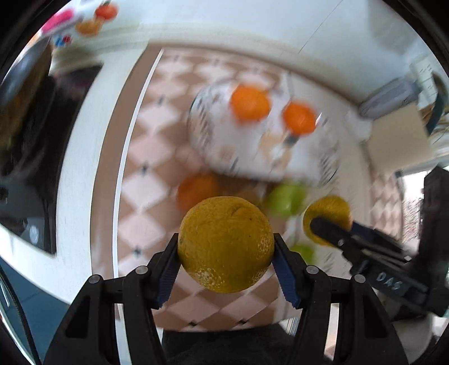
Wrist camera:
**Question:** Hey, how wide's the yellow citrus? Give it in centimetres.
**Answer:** 5.5 centimetres

